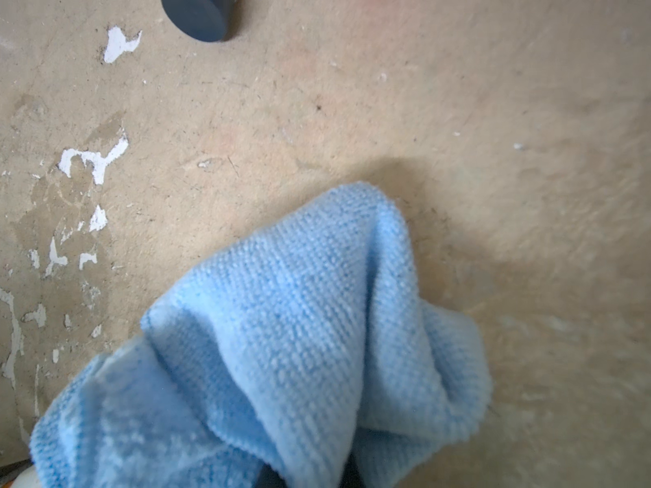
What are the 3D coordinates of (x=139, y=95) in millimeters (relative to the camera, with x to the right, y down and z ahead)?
(-105, -78, 145)

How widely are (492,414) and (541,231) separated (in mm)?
56

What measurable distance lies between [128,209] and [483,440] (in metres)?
0.184

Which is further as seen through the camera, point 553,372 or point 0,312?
point 0,312

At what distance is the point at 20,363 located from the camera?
0.163m

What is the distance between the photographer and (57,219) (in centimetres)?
16.0

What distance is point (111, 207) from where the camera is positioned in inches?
5.77

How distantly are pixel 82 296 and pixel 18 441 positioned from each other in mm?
104

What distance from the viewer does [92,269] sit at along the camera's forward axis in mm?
148

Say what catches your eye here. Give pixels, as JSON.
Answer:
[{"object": "blue cloth", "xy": [297, 338]}]

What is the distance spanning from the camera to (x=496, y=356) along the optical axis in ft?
0.302

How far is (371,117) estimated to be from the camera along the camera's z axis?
0.108 meters

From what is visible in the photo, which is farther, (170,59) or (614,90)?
(170,59)

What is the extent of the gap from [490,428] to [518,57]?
113mm

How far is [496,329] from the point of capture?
93mm

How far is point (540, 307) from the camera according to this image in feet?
0.294

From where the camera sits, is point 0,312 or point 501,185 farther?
point 0,312

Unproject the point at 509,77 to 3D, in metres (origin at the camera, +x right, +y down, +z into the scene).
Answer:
(0.061, -0.052, 0.096)
